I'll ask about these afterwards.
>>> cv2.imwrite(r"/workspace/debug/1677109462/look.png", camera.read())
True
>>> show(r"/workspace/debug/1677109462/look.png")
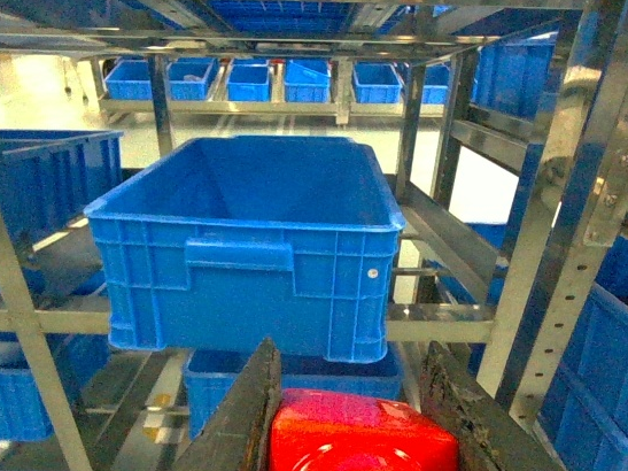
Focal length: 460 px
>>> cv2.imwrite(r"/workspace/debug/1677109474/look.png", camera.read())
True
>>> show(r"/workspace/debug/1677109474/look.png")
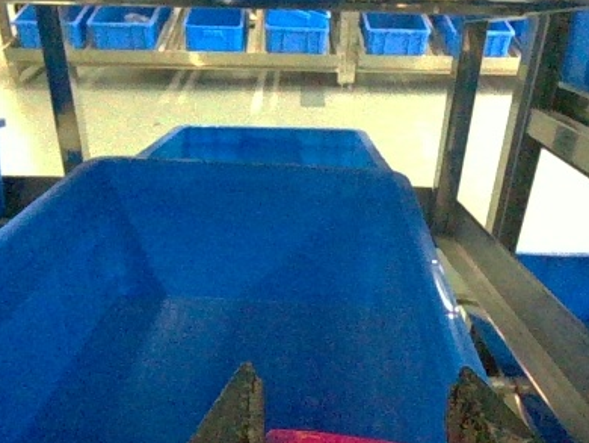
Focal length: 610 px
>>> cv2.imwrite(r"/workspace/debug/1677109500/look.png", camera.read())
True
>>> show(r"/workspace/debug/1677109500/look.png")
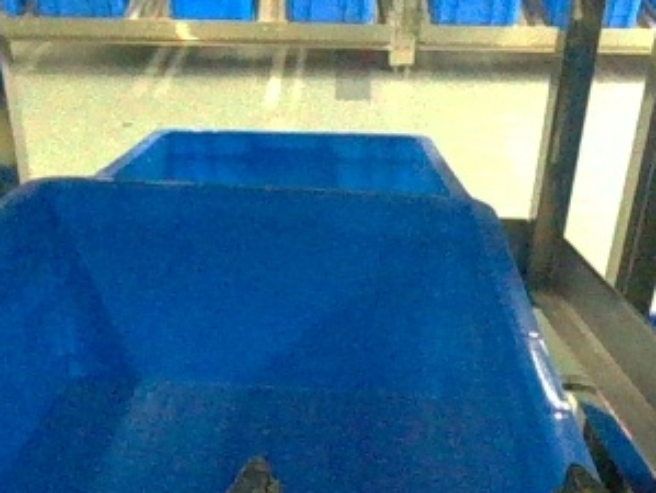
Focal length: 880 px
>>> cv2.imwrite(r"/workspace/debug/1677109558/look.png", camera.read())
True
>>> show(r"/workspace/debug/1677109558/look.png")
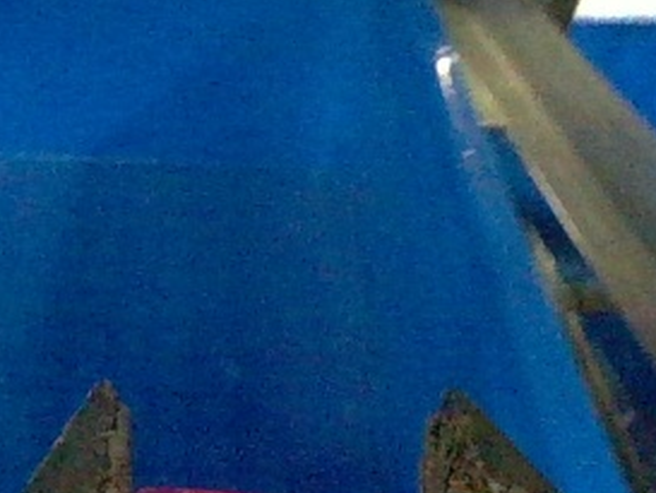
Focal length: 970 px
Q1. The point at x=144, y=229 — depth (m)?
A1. 0.551

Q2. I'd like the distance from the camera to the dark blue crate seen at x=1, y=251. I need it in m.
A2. 0.522

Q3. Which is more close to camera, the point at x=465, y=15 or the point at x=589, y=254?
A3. point at x=589, y=254

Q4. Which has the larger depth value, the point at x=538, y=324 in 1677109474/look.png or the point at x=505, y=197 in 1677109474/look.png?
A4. point at x=505, y=197 in 1677109474/look.png

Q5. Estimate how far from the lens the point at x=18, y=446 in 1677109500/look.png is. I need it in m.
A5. 0.574

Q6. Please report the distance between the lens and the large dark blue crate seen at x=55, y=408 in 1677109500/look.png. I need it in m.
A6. 0.635

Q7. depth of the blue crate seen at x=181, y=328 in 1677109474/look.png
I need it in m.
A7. 0.635

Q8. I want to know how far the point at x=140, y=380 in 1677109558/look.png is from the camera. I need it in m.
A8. 0.471

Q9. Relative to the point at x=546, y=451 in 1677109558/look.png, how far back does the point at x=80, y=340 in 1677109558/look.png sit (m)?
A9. 0.227

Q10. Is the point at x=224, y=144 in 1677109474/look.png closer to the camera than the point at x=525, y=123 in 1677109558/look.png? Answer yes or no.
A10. no

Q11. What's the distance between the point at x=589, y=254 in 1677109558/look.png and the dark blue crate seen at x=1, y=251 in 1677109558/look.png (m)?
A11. 0.369

